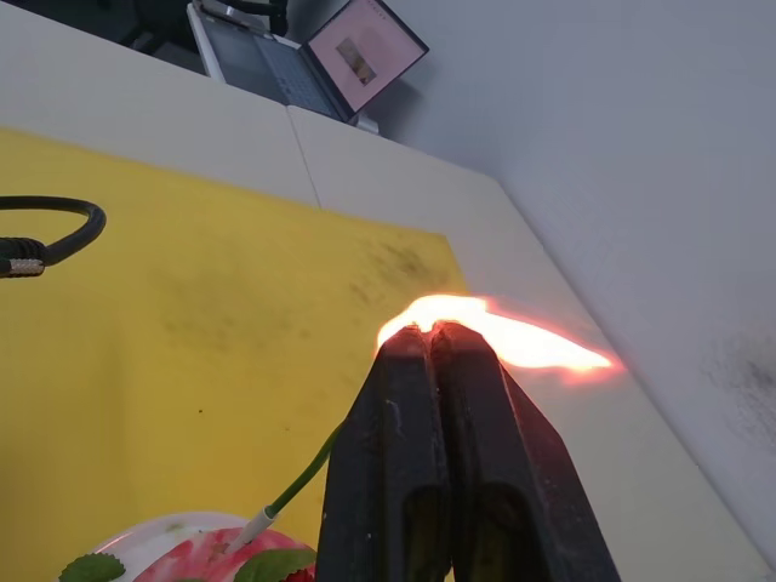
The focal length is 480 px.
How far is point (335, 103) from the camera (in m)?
1.012
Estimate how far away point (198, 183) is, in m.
0.378
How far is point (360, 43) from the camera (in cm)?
104.6
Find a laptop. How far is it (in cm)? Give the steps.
Location: (365, 47)
Edge pixels: (223, 73), (425, 53)
Apparent span = √((425 − 223)² + (73 − 53)²) = 203 px
True span ≈ 39.4 cm
Depth = focal length × true span ÷ apparent span = 480 × 39.4 ÷ 203 = 93.2 cm
